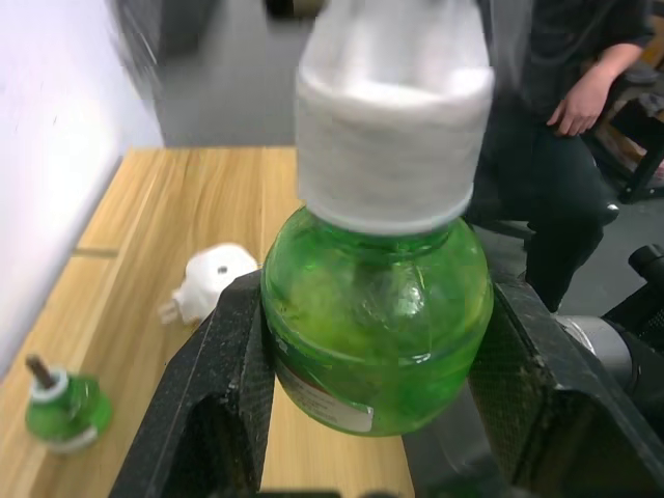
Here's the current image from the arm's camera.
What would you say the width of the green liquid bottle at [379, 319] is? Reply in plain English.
Around 3.8 cm across.
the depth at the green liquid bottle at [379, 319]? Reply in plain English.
6.3 cm.
